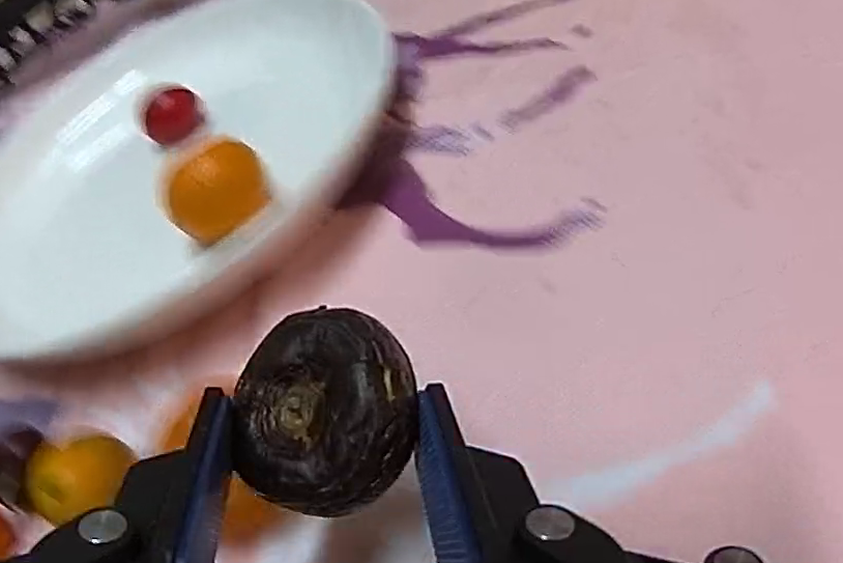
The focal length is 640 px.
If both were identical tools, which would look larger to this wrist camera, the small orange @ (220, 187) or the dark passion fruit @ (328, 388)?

The dark passion fruit

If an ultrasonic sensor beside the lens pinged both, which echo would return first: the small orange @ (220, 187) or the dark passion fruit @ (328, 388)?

The dark passion fruit

